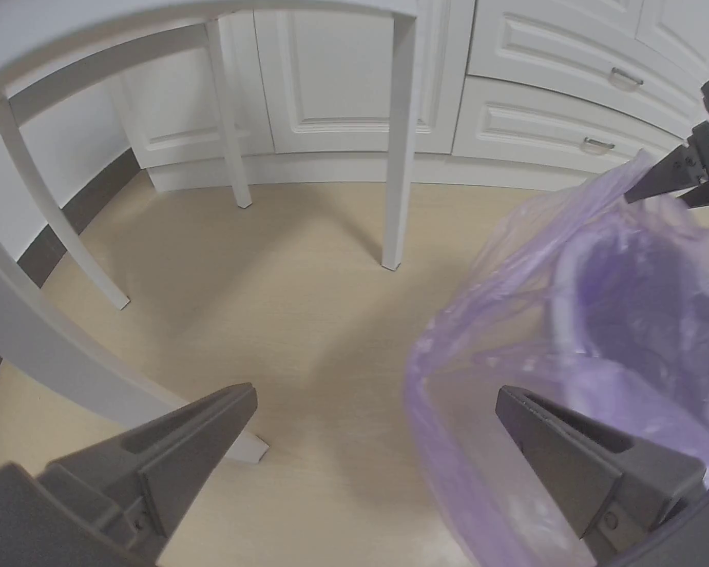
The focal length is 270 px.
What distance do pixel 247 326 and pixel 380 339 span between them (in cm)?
19.2

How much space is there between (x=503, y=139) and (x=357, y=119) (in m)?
0.333

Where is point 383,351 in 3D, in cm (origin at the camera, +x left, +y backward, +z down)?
(-3.8, -34.7, 9.0)

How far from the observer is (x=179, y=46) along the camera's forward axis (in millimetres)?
354

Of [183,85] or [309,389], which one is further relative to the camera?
[183,85]

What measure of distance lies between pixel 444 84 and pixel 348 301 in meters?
0.450

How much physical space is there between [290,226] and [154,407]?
0.436 metres

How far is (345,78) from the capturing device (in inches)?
16.58

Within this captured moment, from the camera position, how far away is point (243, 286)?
0.425 meters

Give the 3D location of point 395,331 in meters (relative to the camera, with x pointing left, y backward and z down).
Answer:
(-0.056, -0.366, 0.067)

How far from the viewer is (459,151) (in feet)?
1.725

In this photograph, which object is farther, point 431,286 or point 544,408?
point 431,286

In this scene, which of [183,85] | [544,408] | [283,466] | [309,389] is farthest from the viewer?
[183,85]

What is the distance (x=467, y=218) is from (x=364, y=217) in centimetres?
21.8

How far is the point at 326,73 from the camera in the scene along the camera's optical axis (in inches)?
16.33

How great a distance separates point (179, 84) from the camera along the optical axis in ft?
1.358

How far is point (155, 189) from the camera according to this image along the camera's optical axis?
65.1cm

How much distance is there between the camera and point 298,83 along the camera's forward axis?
42.9 cm

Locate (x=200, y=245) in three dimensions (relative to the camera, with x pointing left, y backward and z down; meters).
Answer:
(0.311, -0.493, -0.071)

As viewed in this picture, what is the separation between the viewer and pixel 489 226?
1.652ft

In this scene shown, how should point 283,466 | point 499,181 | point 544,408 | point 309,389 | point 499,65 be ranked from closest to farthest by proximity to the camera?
point 544,408
point 283,466
point 309,389
point 499,65
point 499,181

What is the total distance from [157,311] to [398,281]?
409mm
